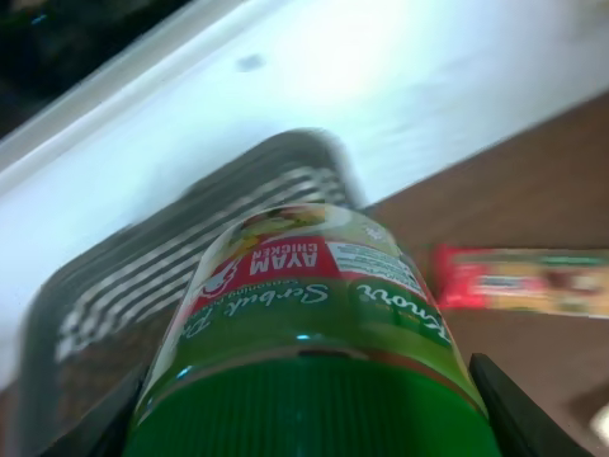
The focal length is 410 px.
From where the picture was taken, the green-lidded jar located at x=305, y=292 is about 0.08 m away.
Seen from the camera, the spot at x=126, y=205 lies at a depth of 0.56 m.
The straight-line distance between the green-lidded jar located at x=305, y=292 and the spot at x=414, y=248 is 0.56 m.
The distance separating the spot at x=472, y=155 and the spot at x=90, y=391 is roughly 0.64 m.
